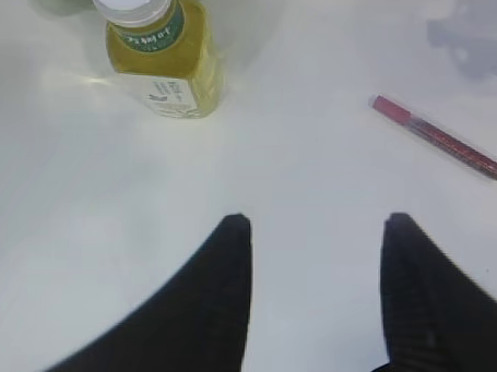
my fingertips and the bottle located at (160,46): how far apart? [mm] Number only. 231
